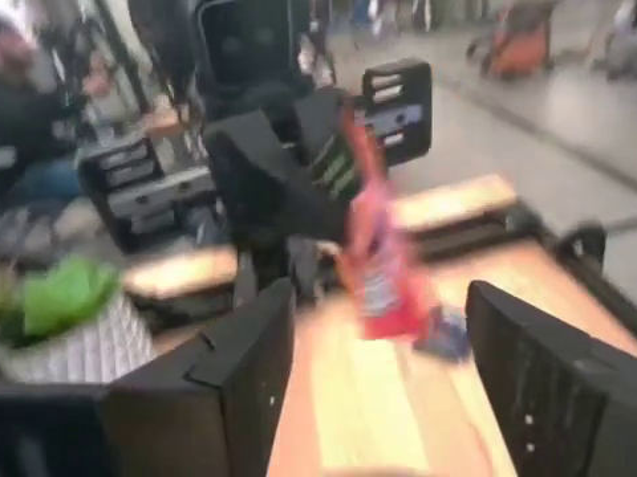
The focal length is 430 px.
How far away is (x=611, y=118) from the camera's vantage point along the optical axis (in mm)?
2668

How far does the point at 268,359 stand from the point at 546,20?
4.164 metres

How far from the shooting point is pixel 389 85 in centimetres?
24.1

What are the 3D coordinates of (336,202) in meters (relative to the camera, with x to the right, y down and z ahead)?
(0.007, -0.015, 0.171)

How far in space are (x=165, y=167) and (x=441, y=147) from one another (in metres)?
2.894

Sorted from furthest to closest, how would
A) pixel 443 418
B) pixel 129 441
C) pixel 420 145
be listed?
pixel 443 418, pixel 420 145, pixel 129 441

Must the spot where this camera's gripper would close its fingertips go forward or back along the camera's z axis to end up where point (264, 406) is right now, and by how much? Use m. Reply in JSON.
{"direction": "back", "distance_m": 0.032}

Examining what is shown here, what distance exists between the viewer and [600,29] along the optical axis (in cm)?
340.9

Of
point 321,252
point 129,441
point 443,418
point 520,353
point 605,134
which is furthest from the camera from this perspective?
point 605,134

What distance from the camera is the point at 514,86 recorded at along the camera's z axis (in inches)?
143.33

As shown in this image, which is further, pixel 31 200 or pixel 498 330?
pixel 31 200

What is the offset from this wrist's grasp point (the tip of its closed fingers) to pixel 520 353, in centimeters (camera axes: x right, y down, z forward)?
(2.1, 0.3, -3.0)

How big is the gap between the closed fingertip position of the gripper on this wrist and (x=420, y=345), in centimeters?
39.6

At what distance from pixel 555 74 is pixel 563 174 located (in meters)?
1.870

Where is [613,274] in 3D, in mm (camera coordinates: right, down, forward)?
(1127, 140, 1557)

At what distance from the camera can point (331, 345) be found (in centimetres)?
51.4

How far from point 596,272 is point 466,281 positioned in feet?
0.489

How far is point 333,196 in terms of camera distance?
0.566 ft

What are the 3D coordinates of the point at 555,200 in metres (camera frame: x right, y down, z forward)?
(1.180, -0.188, 2.054)

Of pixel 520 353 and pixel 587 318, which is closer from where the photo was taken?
pixel 520 353

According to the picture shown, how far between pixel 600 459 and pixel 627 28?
428.7 centimetres

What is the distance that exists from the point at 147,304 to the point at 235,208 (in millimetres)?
417

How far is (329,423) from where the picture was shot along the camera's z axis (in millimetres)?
426

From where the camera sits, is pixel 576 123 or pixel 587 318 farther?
pixel 576 123

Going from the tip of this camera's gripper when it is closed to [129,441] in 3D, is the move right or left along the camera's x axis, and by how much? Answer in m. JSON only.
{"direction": "left", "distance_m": 0.033}

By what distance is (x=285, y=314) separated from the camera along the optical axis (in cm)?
8.8

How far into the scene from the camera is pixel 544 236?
0.557 m
